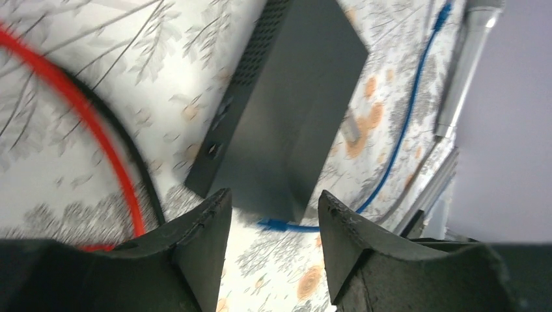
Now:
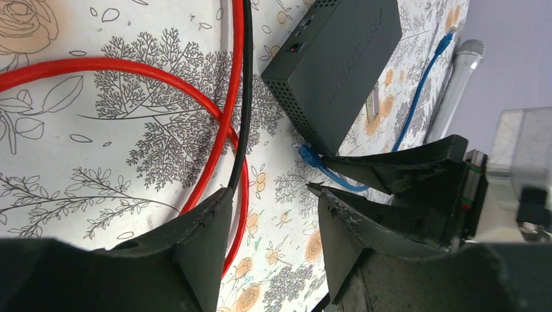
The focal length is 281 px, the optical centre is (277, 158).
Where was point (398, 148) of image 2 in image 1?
[400, 147]
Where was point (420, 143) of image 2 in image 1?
[430, 127]
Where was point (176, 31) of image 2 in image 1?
[43, 207]
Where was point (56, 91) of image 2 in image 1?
out of view
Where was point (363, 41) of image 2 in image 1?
[308, 95]
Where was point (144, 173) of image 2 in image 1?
out of view
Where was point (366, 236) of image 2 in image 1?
on the gripper
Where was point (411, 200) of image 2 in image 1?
hidden
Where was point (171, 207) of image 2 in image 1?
out of view
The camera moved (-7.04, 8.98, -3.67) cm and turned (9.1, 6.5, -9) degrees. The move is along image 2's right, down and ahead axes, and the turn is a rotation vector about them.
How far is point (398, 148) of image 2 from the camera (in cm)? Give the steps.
Same point in image 1: (400, 147)
Lens distortion: small
With the camera's turn undone = (400, 147) rotated by (-9.1, -6.5, 9) degrees = (362, 208)
Parallax in y = 208 - 148 = 60 px
Pixels from centre = 208 - 158 = 50 px
Depth = (focal length * move down - pixels from centre * move ahead) / parallax = (281 * 8.98 - 50 * (-3.67)) / 60 = (2523.38 - (-183.5)) / 60 = 2706.88 / 60 = 45.1 cm
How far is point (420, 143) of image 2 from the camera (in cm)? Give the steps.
Same point in image 1: (430, 127)
Lens distortion: small
With the camera's turn undone = (430, 127) rotated by (-9.1, -6.5, 9) degrees = (391, 193)
Parallax in y = 193 - 143 = 50 px
Pixels from centre = 193 - 158 = 35 px
Depth = (focal length * move down - pixels from centre * move ahead) / parallax = (281 * 8.98 - 35 * (-3.67)) / 50 = (2523.38 - (-128.45)) / 50 = 2651.83 / 50 = 53.0 cm
